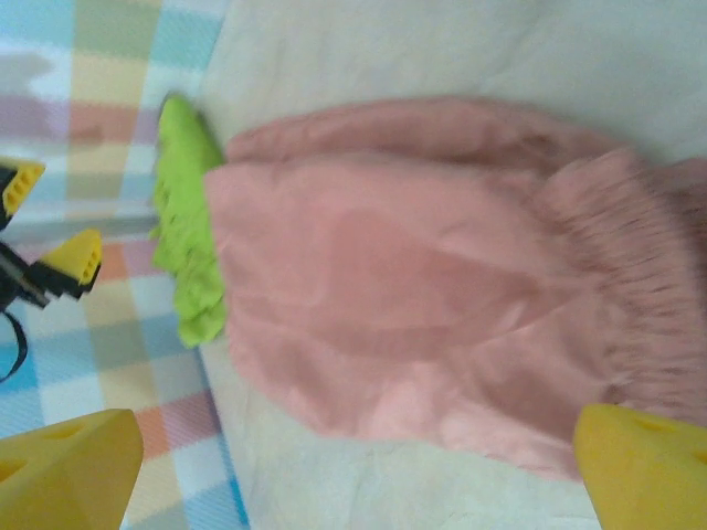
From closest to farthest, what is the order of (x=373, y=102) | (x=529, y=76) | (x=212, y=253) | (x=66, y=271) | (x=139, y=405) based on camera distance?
(x=529, y=76) → (x=373, y=102) → (x=66, y=271) → (x=212, y=253) → (x=139, y=405)

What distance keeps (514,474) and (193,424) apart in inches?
27.05

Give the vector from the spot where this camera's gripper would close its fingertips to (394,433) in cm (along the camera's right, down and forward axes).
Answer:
(3.2, 8.7, 22.3)

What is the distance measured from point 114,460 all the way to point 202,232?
0.548 metres

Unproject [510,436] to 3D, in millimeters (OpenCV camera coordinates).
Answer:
(90, 94, 238)

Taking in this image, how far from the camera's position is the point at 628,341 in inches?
7.27

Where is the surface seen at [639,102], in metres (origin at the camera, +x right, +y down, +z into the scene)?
(0.144, -0.082, 0.213)

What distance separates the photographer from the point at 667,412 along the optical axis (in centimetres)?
17.2

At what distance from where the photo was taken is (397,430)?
313mm

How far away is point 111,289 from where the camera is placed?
85.4 cm

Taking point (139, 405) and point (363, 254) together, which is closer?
point (363, 254)

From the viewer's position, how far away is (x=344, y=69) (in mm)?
383

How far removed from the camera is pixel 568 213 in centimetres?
16.0

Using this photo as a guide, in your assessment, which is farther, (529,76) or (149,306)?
(149,306)

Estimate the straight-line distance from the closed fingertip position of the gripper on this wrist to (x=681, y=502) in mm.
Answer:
56

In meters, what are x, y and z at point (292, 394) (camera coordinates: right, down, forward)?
(-0.058, 0.132, 0.445)

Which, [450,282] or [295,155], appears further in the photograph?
[295,155]

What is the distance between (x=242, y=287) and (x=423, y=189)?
364 millimetres

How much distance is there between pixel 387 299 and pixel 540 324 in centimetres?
14.0

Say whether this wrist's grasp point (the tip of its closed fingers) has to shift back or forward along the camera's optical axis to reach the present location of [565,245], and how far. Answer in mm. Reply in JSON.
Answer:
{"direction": "forward", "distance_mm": 77}

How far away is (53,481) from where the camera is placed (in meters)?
0.069

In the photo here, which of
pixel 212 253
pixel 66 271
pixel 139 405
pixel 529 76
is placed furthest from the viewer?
pixel 139 405

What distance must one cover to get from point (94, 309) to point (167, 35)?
53.1 centimetres

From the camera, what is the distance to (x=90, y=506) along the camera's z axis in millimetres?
78

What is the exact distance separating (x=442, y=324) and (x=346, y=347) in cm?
12.5

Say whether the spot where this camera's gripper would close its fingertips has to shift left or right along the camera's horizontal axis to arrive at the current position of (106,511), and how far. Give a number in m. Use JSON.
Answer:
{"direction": "left", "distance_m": 0.048}

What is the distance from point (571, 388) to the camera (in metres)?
0.211
